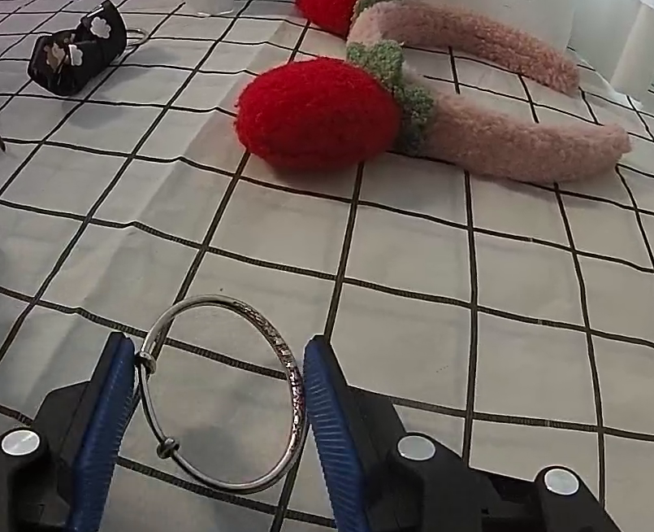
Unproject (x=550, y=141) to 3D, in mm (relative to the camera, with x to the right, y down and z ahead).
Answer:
(101, -52, 201)

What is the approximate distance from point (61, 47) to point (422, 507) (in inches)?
9.26

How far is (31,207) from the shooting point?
170mm

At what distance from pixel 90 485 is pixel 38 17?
360 millimetres

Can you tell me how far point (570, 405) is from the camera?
0.478 ft

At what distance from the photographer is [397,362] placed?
15.0 centimetres

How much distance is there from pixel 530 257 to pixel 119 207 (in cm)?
16.0

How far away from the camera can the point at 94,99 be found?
22.3cm

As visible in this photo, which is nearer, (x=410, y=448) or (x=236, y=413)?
(x=410, y=448)

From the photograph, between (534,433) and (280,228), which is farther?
(280,228)

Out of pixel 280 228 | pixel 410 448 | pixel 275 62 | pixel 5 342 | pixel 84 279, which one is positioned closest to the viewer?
pixel 410 448

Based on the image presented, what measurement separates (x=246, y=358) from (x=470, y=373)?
6.9 centimetres

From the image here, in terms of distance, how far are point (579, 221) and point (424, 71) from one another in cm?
12.7

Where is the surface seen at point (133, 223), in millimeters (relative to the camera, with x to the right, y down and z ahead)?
(-68, -15, 168)

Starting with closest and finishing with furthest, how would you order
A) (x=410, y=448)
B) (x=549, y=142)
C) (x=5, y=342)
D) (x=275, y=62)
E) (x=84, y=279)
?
(x=410, y=448) < (x=5, y=342) < (x=84, y=279) < (x=549, y=142) < (x=275, y=62)

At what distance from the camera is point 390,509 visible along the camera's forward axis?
0.228ft

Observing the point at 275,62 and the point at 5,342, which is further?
the point at 275,62

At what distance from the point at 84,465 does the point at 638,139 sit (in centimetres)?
32.6

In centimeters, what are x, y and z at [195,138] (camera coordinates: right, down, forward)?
(-5.5, -5.4, 20.2)

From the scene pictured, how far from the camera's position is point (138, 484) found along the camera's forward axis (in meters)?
0.114

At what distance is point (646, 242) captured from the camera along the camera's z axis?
202 millimetres

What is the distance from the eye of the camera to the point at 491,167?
209 millimetres

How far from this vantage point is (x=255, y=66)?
9.85 inches
